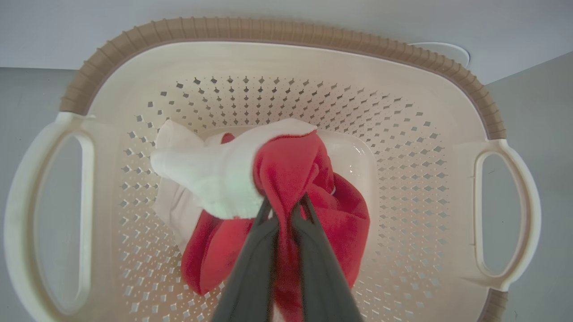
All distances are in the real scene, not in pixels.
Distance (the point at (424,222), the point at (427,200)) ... 18 mm
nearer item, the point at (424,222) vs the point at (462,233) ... the point at (462,233)
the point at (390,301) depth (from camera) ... 176 mm
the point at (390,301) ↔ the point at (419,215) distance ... 75 mm
